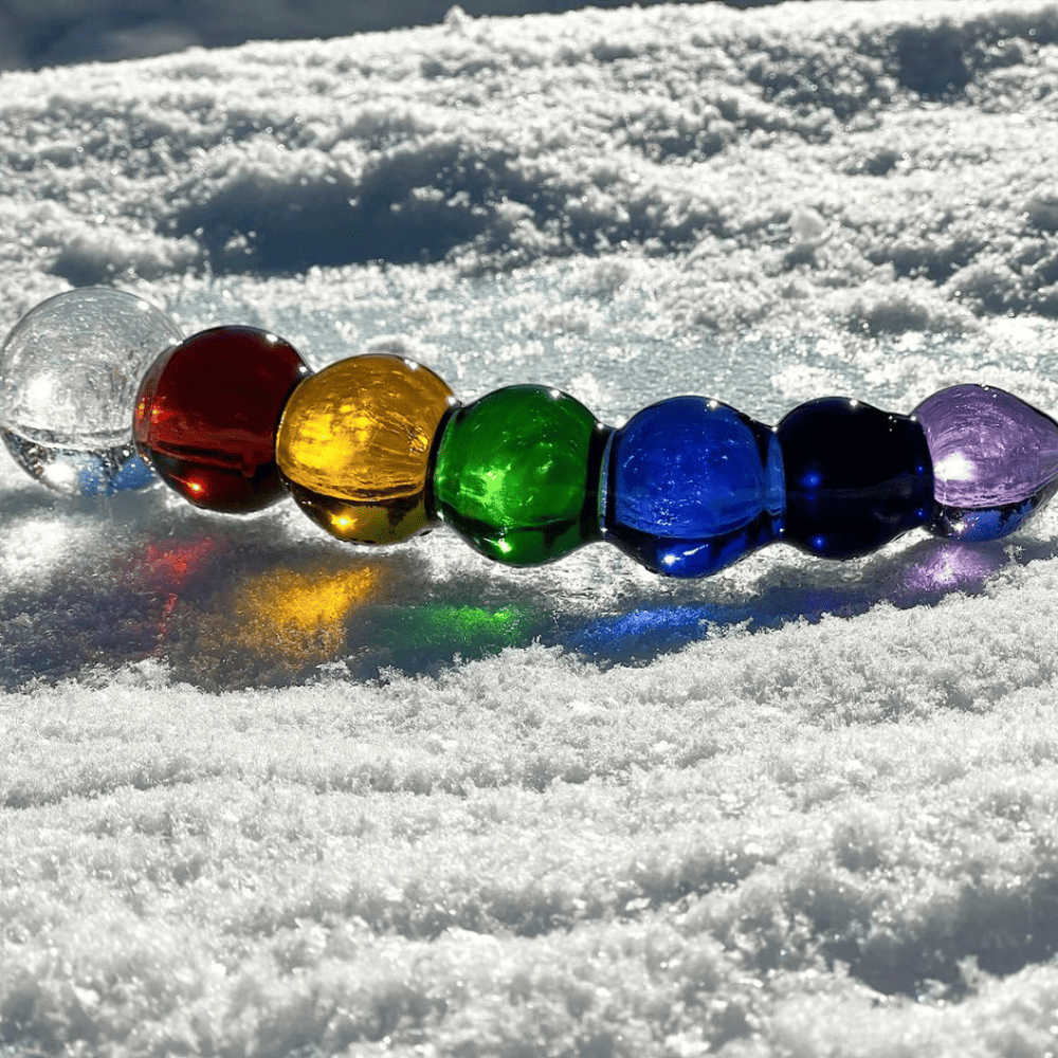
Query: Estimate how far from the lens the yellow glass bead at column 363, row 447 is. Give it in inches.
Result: 11.7
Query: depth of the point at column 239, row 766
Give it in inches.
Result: 10.1
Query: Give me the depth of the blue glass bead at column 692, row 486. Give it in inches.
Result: 11.3
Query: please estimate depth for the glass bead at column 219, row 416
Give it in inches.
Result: 12.1
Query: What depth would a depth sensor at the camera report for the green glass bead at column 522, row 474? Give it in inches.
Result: 11.5
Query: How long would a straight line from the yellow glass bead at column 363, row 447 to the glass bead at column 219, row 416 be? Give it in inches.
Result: 1.0
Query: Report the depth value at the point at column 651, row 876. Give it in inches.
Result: 9.2
